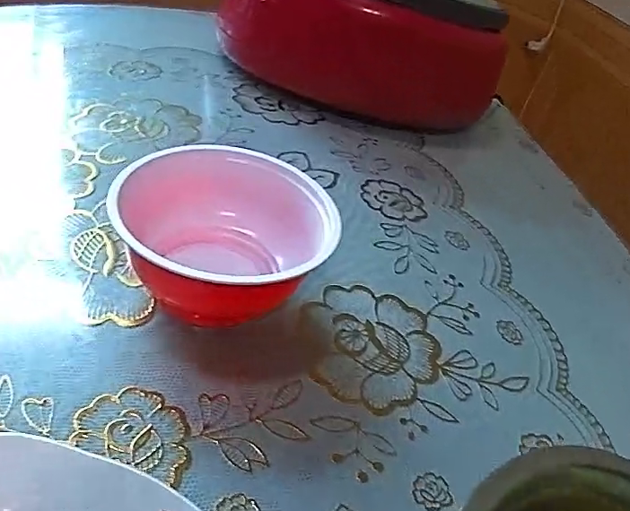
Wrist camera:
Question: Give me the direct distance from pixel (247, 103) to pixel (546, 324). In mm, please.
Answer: around 329 millimeters

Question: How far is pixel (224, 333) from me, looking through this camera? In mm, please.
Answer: around 284 millimeters

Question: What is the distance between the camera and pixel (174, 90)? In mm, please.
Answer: around 499 millimeters

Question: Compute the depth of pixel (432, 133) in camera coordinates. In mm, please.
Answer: around 572 millimeters

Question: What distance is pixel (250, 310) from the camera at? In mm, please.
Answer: around 262 millimeters

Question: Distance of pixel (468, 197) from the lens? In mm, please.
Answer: around 479 millimeters

